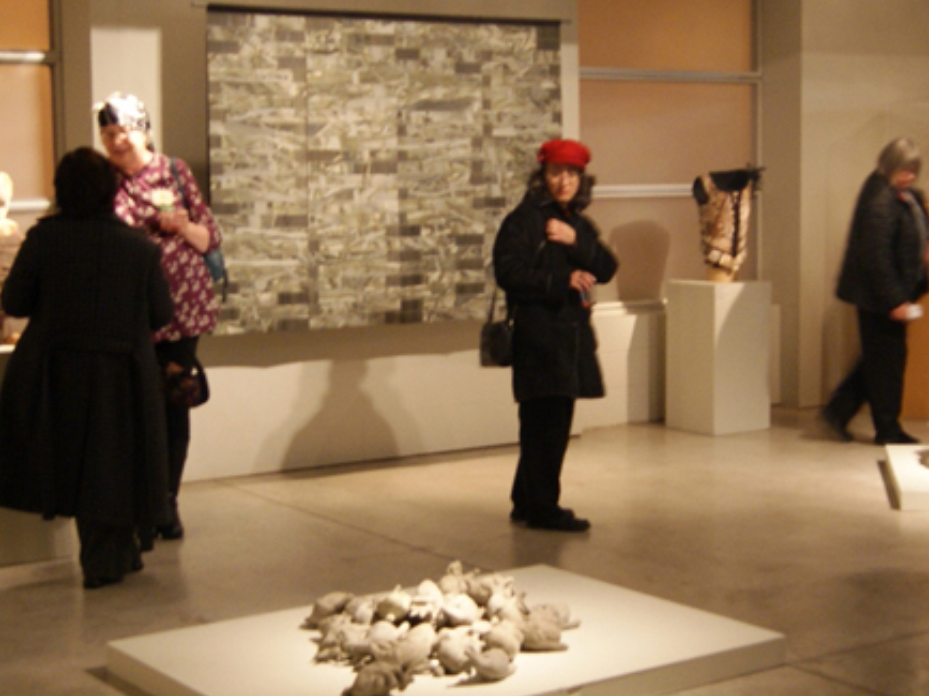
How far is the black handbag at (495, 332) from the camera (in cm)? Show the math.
Opposite edges: (506, 299), (507, 367)
Real size ≈ 29.6 cm
Apparent size = √((507 - 506)² + (367 - 299)²) = 68 px
Focal length ≈ 1640 px
Distance from the camera = focal length · real size / apparent size = 1640 · 29.6 / 68 = 713.9 cm
